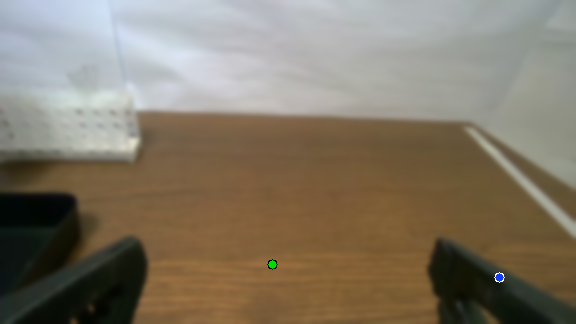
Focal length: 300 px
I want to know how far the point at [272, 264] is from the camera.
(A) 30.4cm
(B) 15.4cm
A
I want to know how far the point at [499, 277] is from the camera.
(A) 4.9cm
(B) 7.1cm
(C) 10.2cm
B
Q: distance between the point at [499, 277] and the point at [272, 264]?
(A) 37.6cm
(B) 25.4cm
B
